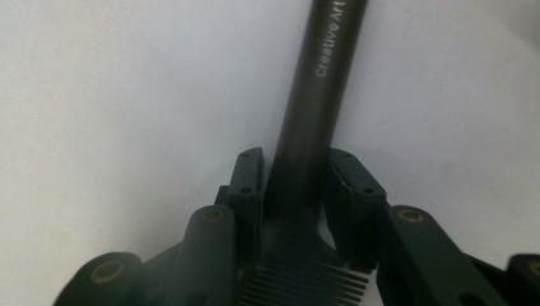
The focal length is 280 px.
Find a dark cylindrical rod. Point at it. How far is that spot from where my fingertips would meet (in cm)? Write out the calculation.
Where the fingertips would meet: at (291, 168), depth ≈ 11.2 cm
Dark cylindrical rod: at (326, 52), depth ≈ 7.9 cm
Forward = object depth − fingertip depth = 7.9 − 11.2 = -3.3 cm
Right of the fingertips ≈ 0.8 cm
Down from the fingertips ≈ -3.5 cm
Distance = √(forward² + right² + down²) = √((-3.3)² + 0.8² + (-3.5)²) = 4.9 cm
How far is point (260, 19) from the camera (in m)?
0.111
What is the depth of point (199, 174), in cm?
11.7
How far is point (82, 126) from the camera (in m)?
0.125
